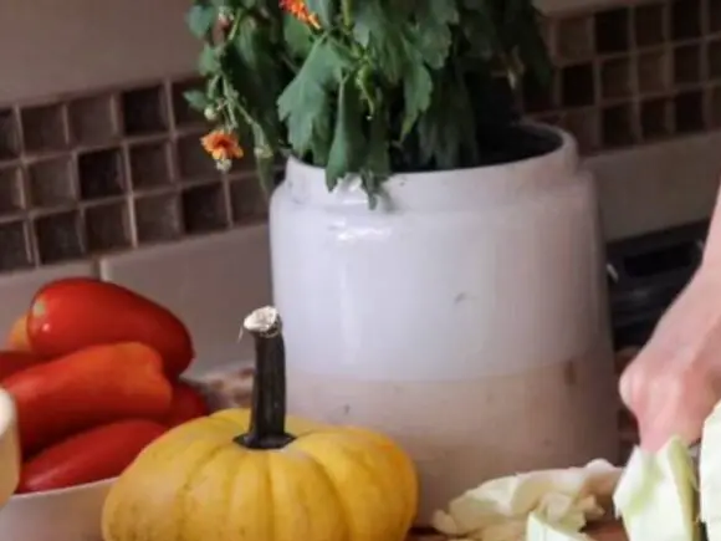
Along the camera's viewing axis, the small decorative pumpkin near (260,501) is 1.44 metres out.
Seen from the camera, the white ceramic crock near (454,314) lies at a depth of 1.55 metres.
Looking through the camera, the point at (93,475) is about 1.55 metres away.
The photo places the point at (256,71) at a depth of 1.54 metres.
